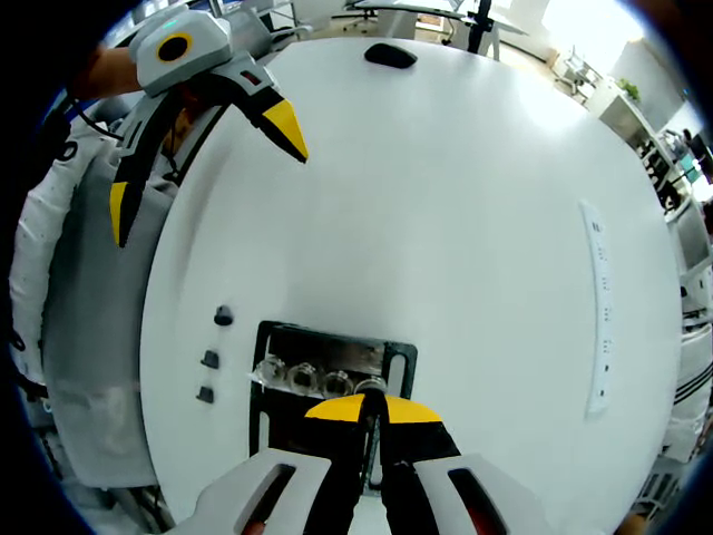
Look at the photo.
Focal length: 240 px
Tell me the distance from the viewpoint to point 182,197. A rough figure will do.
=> Around 23 cm
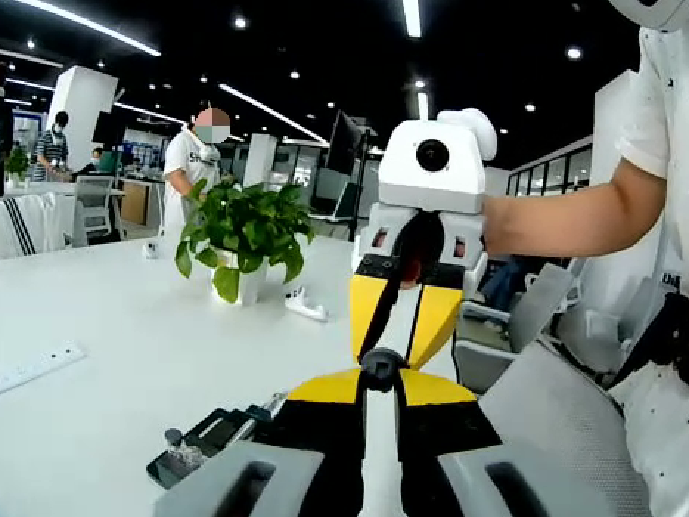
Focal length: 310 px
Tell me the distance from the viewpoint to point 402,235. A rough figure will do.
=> Around 22 cm
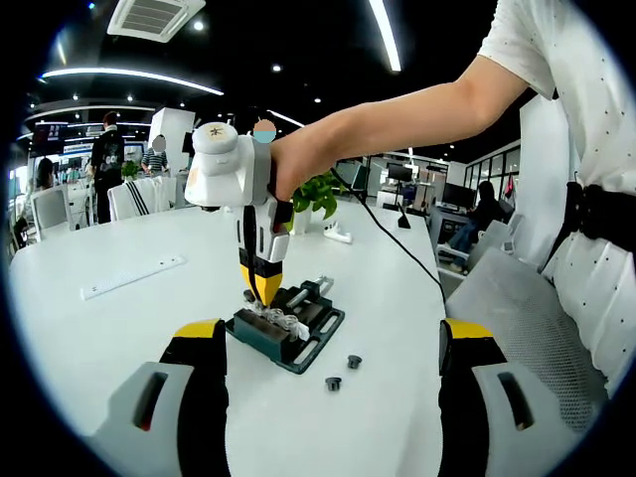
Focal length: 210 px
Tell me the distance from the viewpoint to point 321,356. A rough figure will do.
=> Around 26 cm
